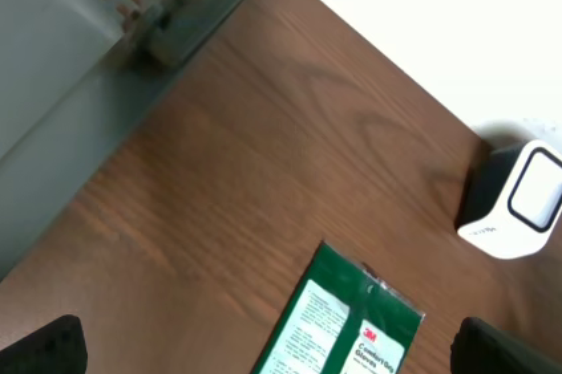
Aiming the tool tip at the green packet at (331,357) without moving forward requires 5.6cm right and 24.8cm down.
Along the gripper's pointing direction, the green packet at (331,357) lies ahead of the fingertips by 22.2cm.
